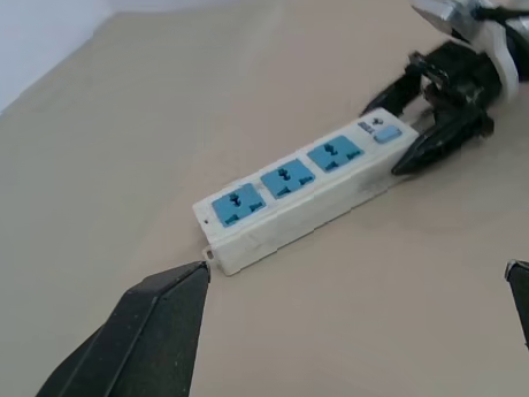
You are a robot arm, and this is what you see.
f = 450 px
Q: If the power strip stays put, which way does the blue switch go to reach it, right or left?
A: Left.
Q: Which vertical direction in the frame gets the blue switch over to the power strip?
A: Down.
